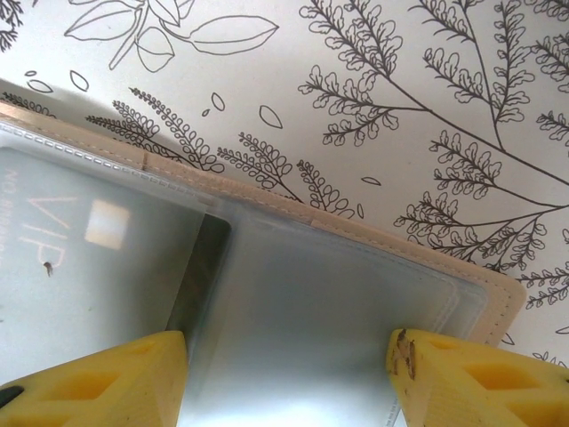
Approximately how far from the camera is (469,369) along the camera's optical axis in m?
0.070

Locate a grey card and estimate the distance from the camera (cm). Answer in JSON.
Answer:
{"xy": [81, 258], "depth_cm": 8.9}

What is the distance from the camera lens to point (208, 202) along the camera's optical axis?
85 millimetres

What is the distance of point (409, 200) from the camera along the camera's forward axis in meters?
0.087

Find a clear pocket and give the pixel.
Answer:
(329,303)

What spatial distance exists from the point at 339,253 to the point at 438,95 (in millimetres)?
44

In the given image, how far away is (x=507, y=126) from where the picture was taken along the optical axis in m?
0.082

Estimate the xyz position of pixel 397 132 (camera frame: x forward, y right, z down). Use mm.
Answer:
(84, 27, -19)

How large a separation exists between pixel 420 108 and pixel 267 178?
0.040 m

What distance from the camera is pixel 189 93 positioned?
0.084 m

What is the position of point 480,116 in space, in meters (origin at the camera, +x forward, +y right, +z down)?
(0.082, 0.046, -0.023)

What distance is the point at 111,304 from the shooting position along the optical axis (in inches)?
3.63

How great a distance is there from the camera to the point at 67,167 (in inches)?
3.29

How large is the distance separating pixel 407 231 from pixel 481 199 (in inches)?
0.77

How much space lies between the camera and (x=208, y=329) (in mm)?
93

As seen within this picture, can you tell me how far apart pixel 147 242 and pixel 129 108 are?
33 millimetres
